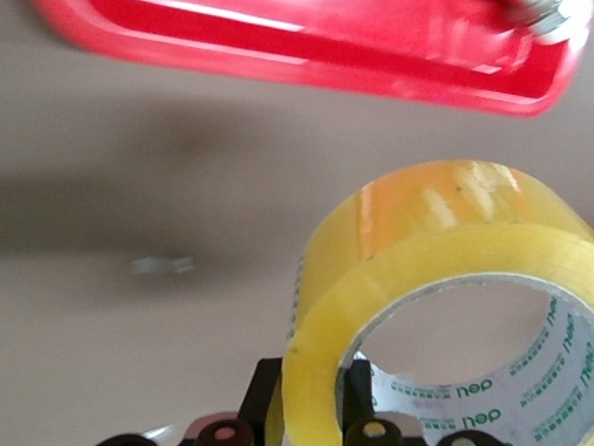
**Which would the camera see as farther away: the point at x=199, y=317 or the tape at x=453, y=244?**
The point at x=199, y=317

**distance camera the point at x=574, y=295**
13.1 cm

**Which is the far one, the point at x=202, y=158 or the point at x=4, y=18?**
The point at x=202, y=158

**Q: distance between the tape at x=453, y=244 and the point at x=504, y=389?**
8.7 cm

**Say the depth of the point at x=109, y=383.**
33.9 cm

**Who's closer to the camera, the point at x=504, y=389 or the point at x=29, y=223?**
The point at x=504, y=389

